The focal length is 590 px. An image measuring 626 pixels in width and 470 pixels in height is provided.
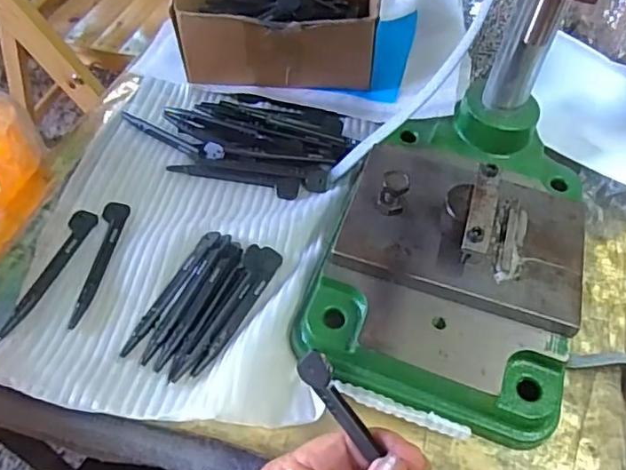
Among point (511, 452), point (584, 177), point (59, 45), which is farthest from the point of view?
point (59, 45)

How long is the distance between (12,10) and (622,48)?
78.1cm

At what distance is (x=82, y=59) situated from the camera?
896mm

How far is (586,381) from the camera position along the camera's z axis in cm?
36.6

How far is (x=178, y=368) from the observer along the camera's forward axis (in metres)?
0.349

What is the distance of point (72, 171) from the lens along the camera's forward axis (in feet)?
1.426

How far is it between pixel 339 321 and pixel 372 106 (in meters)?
0.202

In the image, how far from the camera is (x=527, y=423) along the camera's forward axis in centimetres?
33.6

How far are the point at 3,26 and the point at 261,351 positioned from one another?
770mm

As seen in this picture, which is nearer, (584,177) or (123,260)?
(123,260)

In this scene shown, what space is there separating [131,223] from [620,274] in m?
0.349

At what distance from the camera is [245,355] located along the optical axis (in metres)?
0.346

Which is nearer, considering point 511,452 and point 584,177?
point 511,452

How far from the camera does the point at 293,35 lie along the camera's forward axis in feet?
1.458

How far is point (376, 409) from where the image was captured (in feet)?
1.076

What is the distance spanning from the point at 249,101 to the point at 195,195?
0.110 meters

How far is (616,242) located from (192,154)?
326 millimetres

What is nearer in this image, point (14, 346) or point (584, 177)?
point (14, 346)

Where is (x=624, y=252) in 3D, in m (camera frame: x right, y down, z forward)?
(0.232, 0.013, 0.426)

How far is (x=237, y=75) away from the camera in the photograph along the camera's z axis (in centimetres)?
48.0

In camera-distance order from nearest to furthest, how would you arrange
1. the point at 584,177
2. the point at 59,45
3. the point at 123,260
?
the point at 123,260 < the point at 584,177 < the point at 59,45

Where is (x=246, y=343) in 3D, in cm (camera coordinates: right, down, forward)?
(-3.9, 6.3, 35.0)

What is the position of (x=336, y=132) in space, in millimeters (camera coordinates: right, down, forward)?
(19, -82, 465)
